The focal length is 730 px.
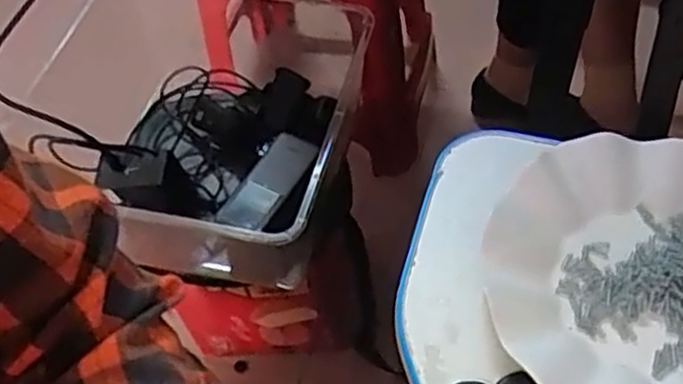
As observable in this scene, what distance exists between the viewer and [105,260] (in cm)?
35.2

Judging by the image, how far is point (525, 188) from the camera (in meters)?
0.425

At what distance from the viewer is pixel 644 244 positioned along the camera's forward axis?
40.4cm

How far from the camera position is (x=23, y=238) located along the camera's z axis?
0.313 meters

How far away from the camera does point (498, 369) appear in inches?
14.49

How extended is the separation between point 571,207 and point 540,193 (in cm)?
2.0

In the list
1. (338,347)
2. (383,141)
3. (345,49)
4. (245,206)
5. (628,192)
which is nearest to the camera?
(628,192)

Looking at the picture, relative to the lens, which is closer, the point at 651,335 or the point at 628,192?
the point at 651,335

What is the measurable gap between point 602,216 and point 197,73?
24.17 inches

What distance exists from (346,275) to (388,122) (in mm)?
383

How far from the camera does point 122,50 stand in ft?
3.058

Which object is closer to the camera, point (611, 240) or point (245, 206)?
point (611, 240)

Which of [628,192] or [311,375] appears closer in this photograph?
[628,192]

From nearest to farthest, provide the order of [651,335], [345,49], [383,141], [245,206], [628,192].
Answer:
[651,335] → [628,192] → [245,206] → [383,141] → [345,49]

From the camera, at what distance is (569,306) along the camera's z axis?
385mm

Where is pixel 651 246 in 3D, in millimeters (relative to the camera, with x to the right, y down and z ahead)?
(179, 32, 400)

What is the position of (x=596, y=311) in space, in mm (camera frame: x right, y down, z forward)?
(139, 66, 381)

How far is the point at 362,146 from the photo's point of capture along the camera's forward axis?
124.0 centimetres

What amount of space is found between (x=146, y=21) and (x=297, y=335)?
455 millimetres

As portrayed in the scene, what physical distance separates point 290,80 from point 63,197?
0.545 m

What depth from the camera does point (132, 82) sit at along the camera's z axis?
0.940 metres

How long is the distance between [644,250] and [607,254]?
0.84 inches

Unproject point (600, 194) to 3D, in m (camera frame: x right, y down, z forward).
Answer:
(0.157, 0.002, 0.422)
